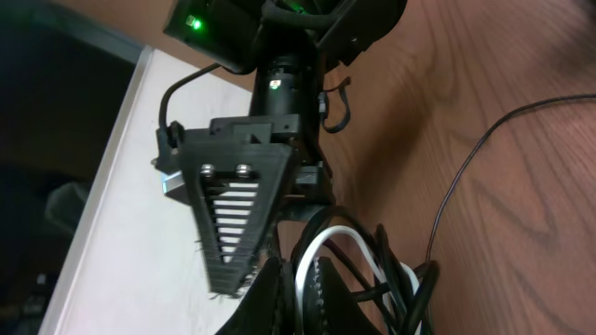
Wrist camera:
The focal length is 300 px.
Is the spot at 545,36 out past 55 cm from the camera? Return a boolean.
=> False
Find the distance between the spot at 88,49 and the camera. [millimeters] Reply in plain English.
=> From where the picture was taken, the spot at 88,49 is about 832 mm away.
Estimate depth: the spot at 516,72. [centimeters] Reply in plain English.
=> Along the camera's viewing axis, the spot at 516,72 is 39.4 cm out.
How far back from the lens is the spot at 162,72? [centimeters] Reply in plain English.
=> In camera coordinates, the spot at 162,72 has a depth of 85.2 cm.
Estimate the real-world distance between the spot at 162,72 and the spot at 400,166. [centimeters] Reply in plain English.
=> The distance separating the spot at 162,72 and the spot at 400,166 is roughly 71.2 cm.
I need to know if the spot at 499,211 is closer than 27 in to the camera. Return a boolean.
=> True
